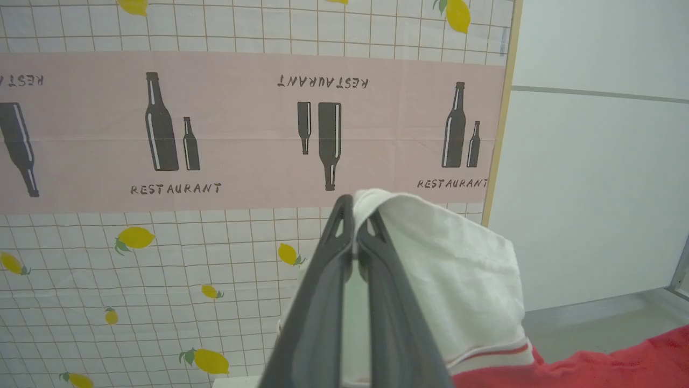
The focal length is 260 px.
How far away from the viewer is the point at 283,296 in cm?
63.2

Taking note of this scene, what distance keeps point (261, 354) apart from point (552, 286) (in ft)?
3.551

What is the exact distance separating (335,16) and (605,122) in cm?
94.6

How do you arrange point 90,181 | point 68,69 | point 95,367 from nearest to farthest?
point 68,69
point 90,181
point 95,367

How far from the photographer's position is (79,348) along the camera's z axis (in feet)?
1.973

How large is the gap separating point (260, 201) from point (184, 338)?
1.353 feet

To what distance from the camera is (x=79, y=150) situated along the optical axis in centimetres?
48.3

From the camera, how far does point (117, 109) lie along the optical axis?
1.556ft

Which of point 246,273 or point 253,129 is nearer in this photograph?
point 253,129

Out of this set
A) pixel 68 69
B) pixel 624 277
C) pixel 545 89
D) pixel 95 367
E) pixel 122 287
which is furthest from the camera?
pixel 624 277

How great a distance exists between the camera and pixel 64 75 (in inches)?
17.53

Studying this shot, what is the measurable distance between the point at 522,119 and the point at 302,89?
67.8cm

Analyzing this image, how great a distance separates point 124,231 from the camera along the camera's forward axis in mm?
538

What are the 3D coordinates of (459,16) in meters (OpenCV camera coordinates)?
(0.235, -0.338, 0.521)

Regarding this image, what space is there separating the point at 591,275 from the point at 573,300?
0.414ft

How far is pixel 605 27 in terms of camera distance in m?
0.737

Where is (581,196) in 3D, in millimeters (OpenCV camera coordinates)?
(838, 47, 891)

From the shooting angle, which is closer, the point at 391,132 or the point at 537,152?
the point at 391,132

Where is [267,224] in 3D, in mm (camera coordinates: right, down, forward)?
(-167, 90, 578)

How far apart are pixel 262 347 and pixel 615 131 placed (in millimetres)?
1286

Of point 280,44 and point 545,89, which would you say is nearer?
point 280,44

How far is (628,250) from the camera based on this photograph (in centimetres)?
100.5

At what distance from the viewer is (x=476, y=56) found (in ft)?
1.794
